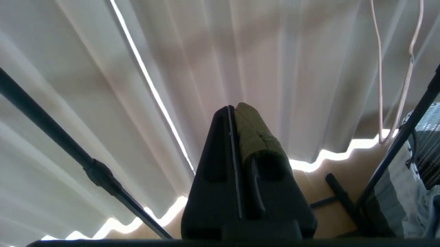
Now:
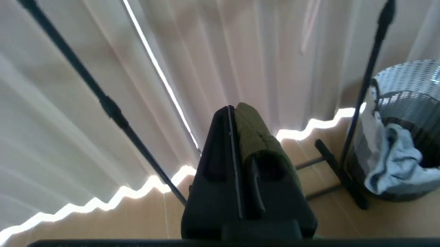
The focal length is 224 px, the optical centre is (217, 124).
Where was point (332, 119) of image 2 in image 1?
[345, 151]
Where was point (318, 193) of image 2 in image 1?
[332, 237]
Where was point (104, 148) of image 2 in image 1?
[91, 182]
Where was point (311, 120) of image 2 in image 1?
[322, 151]
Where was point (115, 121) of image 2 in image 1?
[105, 186]
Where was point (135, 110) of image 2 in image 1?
[130, 143]
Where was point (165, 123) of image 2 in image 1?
[163, 157]
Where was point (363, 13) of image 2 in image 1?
[393, 44]
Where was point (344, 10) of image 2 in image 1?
[374, 41]
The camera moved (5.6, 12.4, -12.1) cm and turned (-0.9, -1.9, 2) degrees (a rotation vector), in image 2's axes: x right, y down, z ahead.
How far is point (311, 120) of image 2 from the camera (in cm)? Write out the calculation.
Match in image 1: (322, 151)
Lens distortion: small
With the camera's turn undone = (322, 151) rotated by (0.9, 1.9, -2) degrees = (332, 144)
Shift in y = 144 - 120 = 24 px
Pixels from centre = 144 - 124 = 20 px
Depth = (focal length × move down - pixels from centre × move ahead) / shift = (224 × 12.4 - 20 × (-12.1)) / 24 = (2777.6 - (-242)) / 24 = 3019.6 / 24 = 125.8 cm
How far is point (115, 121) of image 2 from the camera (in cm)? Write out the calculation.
Match in image 1: (105, 186)
Lens distortion: small
With the camera's turn undone = (105, 186) rotated by (0.9, 1.9, -2) degrees = (117, 185)
Shift in y = 185 - 121 = 64 px
Pixels from centre = 185 - 124 = 61 px
Depth = (focal length × move down - pixels from centre × move ahead) / shift = (224 × 12.4 - 61 × (-12.1)) / 64 = (2777.6 - (-738.1)) / 64 = 3515.7 / 64 = 54.9 cm
